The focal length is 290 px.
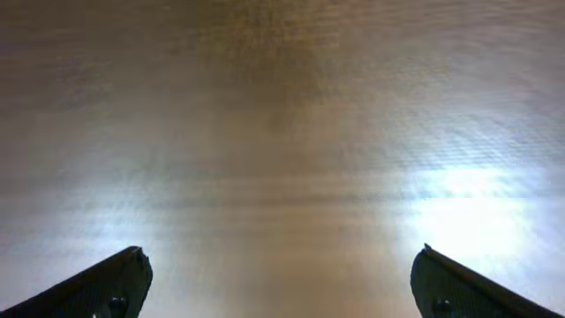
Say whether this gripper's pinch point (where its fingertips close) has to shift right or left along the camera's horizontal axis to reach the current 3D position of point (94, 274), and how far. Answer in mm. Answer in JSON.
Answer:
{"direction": "left", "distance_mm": 46}

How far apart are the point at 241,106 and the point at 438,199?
11.7 cm

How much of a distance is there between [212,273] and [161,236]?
0.042 meters

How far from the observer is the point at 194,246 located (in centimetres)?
18.1

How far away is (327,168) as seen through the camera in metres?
0.152

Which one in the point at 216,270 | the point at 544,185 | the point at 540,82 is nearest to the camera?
the point at 540,82

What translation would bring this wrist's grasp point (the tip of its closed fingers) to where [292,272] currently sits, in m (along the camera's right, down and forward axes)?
(0.008, 0.039, 0.091)

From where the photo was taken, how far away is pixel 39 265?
7.82 inches

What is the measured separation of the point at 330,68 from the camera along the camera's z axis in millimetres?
131

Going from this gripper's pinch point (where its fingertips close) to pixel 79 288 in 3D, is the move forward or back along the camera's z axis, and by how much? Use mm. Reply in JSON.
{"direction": "back", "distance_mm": 30}

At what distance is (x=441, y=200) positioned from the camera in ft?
0.511

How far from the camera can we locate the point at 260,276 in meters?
0.189

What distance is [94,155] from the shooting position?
15.9cm

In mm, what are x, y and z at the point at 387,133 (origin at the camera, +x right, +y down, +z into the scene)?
(54, -12, 142)

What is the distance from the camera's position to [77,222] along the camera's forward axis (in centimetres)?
18.0

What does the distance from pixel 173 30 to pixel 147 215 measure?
0.352ft

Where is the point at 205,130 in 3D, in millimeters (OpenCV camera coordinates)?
(-39, -14, 148)

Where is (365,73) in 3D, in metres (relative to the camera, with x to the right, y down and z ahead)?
(0.039, -0.039, 0.131)

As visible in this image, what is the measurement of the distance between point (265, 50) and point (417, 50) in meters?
0.067

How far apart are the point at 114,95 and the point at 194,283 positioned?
0.131m

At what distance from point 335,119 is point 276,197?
0.179ft

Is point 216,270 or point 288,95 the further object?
point 216,270

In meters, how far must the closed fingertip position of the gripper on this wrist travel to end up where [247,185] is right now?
0.071

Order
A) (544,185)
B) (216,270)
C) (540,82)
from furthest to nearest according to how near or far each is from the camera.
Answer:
(216,270)
(544,185)
(540,82)

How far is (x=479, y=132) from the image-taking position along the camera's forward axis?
139mm

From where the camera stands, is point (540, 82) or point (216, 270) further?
point (216, 270)

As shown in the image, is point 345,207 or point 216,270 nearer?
point 345,207
